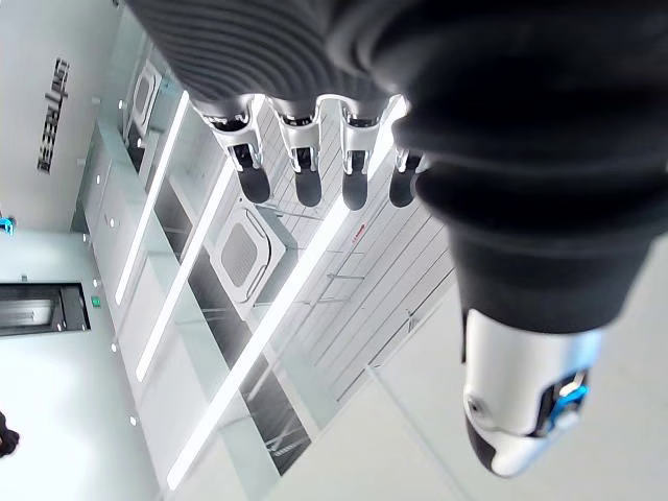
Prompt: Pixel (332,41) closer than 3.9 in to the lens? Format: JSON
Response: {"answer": true}

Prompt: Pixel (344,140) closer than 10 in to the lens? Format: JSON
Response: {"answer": true}

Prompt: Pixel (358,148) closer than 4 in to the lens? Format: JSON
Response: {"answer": false}

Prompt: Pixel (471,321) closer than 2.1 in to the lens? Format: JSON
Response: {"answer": false}

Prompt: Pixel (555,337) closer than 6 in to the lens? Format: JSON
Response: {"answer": true}

